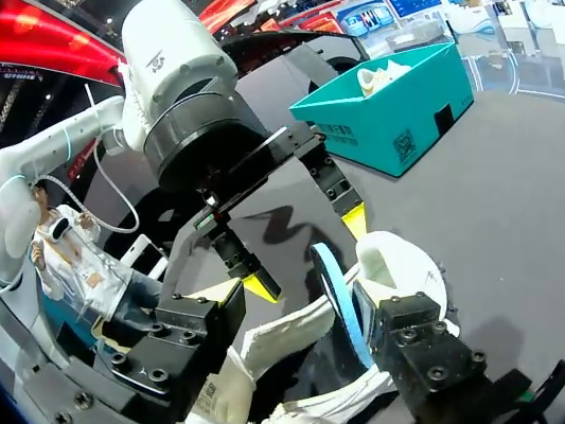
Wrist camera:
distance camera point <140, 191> About 2.17m
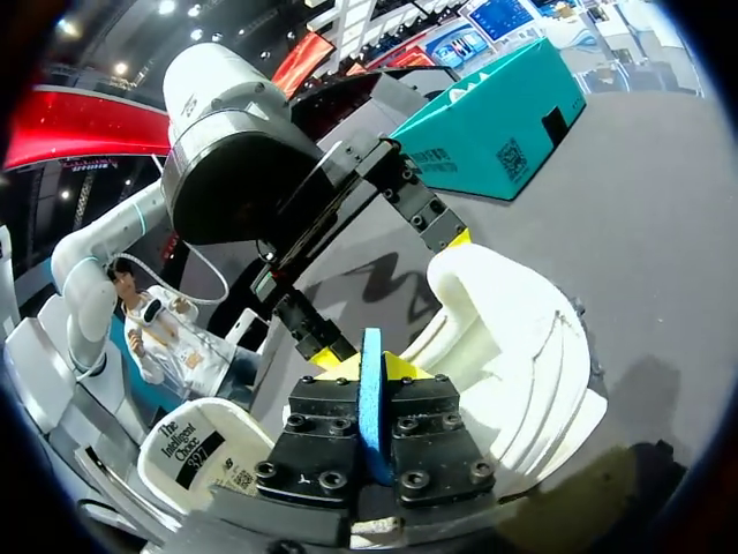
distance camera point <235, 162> About 0.08m
